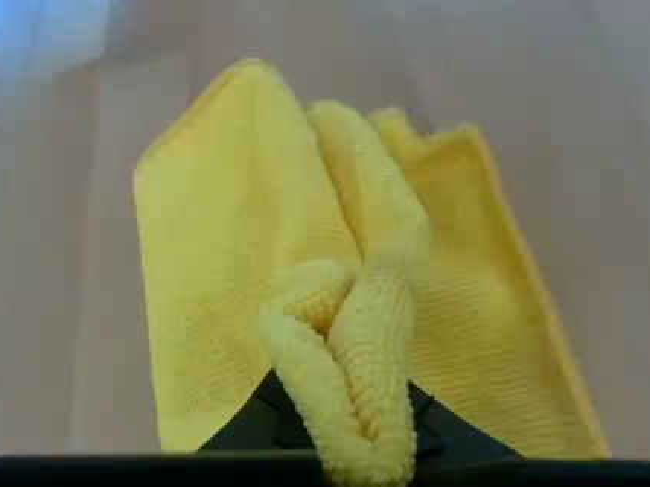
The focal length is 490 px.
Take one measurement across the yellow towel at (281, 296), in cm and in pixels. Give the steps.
Physical size ≈ 12.4 cm
Endpoints: (150, 332), (518, 233)
Size in the image = √((518 − 150)² + (332 − 233)²) = 381 px
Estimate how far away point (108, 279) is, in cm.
19.1
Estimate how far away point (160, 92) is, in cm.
23.4
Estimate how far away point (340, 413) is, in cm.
7.0
